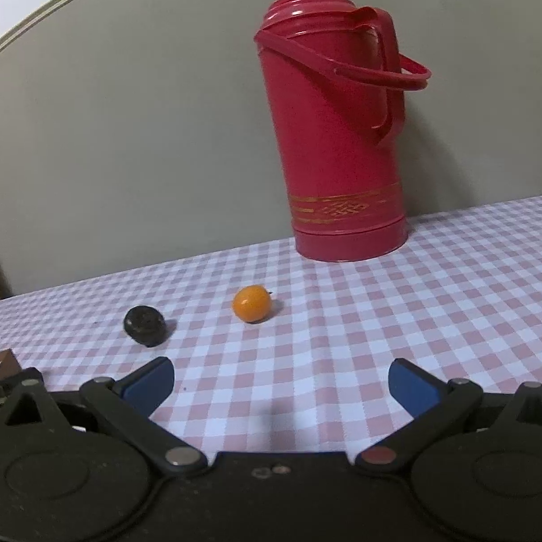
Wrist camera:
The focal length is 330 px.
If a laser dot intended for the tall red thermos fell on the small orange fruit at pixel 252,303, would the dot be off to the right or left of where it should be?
left
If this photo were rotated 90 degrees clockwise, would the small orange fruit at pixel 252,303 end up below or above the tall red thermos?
above
